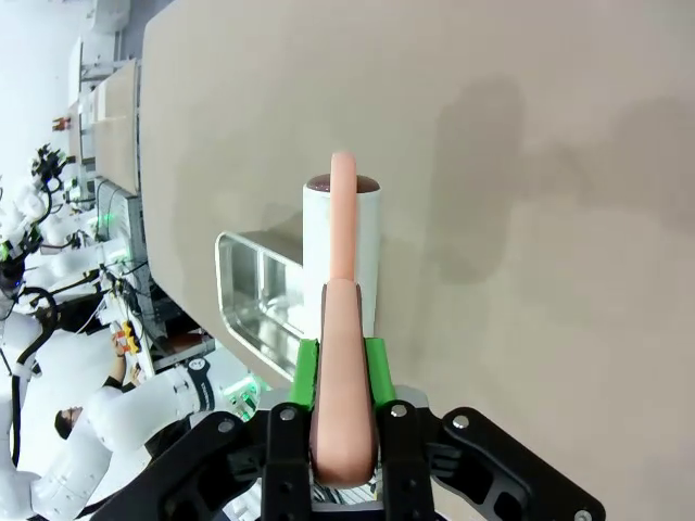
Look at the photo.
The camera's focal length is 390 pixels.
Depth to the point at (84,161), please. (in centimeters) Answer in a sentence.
The point at (84,161) appears at a camera distance of 290 cm.
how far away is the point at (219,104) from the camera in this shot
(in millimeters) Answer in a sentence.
The point at (219,104) lies at roughly 480 mm from the camera.
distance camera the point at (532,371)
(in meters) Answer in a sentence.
The distance from the camera to the point at (532,371) is 0.26 m.
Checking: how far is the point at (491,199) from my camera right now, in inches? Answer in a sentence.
From the viewpoint of this photo, the point at (491,199) is 10 in away.
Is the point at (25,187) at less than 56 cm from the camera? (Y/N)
N
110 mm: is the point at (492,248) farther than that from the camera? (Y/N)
Y
